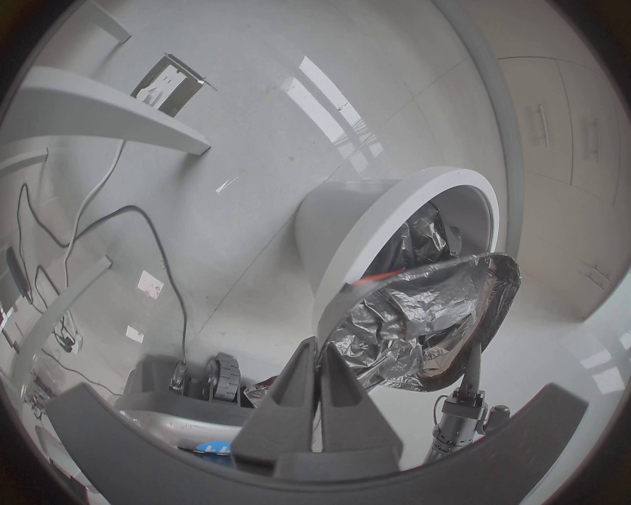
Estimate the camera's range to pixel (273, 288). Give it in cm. about 37.1cm
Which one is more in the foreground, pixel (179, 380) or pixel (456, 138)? pixel (179, 380)
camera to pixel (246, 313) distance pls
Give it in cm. about 37.8cm
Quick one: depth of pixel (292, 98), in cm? about 22.8cm
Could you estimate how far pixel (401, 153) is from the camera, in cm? about 32.3cm
